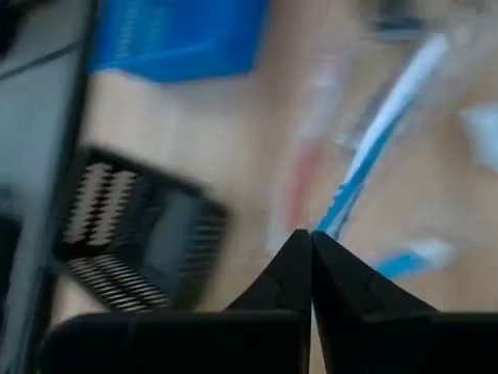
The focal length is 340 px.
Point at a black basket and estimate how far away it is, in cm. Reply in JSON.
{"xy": [137, 248], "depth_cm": 31.3}
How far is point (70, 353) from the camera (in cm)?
3.5
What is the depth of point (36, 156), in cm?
220.3
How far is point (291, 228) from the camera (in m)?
0.244
